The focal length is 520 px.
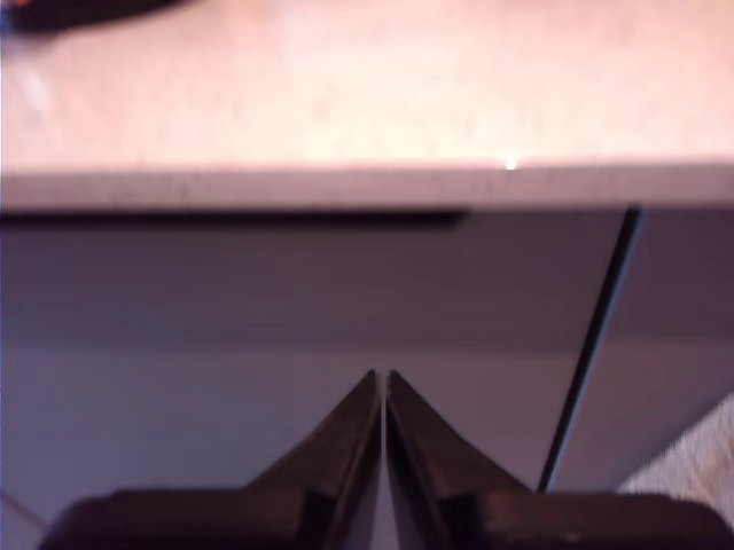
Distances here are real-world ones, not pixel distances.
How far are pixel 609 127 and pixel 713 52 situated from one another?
8.3 centimetres

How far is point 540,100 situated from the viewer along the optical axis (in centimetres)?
19.5

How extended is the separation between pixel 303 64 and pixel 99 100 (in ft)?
0.299

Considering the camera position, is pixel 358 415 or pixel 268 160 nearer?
pixel 358 415

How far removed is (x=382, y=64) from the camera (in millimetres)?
236

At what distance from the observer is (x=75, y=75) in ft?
0.840

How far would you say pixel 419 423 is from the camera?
0.100 m

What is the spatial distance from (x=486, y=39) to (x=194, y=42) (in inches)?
5.98

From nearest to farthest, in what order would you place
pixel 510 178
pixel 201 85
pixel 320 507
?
pixel 320 507
pixel 510 178
pixel 201 85

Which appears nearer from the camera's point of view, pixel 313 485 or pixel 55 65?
pixel 313 485

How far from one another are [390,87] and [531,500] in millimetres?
191

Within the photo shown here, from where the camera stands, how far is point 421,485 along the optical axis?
0.083m

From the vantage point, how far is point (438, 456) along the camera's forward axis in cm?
8.8

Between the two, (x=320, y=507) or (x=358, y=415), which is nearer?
(x=320, y=507)

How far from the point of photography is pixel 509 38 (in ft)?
0.809

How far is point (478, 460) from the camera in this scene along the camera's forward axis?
88 mm

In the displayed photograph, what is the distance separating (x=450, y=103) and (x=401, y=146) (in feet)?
0.116

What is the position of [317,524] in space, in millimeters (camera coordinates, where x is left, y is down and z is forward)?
(7, 29, 61)

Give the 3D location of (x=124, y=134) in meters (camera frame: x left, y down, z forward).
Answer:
(0.097, -0.055, 0.203)

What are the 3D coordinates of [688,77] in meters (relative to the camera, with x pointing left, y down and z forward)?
(-0.119, -0.075, 0.199)

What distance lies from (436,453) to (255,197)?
11.5cm

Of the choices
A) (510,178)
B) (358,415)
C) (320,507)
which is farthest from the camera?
(510,178)

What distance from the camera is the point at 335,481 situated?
0.265 feet
